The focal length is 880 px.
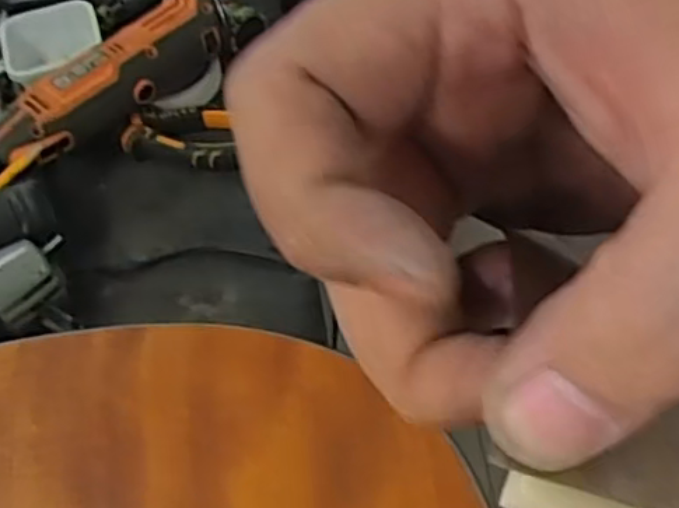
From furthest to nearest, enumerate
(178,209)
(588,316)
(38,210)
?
1. (178,209)
2. (38,210)
3. (588,316)

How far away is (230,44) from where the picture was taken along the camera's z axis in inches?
26.37

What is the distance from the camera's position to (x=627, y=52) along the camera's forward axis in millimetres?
130

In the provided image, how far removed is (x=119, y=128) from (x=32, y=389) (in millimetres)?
282

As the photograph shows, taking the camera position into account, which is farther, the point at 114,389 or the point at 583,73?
the point at 114,389

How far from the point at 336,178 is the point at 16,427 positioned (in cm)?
30.7

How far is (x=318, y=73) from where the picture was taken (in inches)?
4.98

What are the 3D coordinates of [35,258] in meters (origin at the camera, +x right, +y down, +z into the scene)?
(-0.185, 0.003, 0.531)

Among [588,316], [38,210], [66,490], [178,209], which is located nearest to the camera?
[588,316]

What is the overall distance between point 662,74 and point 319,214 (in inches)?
2.10

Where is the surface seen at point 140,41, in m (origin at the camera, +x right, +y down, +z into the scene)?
(-0.140, -0.149, 0.617)

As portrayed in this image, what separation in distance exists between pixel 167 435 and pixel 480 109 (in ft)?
0.89

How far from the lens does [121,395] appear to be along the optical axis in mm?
387

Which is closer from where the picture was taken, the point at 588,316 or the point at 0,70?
the point at 588,316

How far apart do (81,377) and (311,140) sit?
0.991 ft

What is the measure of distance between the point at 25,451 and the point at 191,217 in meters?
0.25

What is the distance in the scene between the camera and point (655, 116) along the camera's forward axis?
132 mm

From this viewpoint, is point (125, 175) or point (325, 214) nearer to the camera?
point (325, 214)

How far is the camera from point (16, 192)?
53.8 centimetres

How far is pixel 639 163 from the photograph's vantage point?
0.14 metres

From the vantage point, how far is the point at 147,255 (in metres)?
0.59

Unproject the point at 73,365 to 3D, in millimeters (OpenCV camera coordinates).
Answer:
(-121, 51, 398)

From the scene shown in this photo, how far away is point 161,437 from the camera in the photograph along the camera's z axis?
0.37 m
